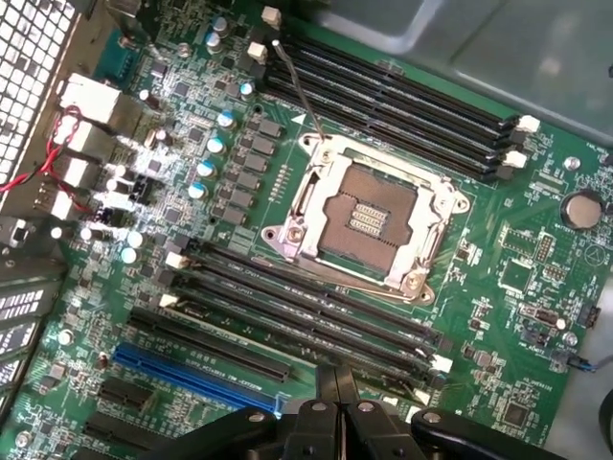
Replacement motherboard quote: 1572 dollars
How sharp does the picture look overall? Slightly soft and a bit grainy
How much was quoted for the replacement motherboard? 1572 dollars
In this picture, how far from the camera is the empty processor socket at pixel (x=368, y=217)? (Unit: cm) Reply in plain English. I'd say 21.2 centimeters.
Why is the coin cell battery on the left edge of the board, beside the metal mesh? The round coin cell is actually on the right side of the board, away from the mesh.
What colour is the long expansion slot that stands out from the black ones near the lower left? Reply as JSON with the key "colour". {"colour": "blue"}
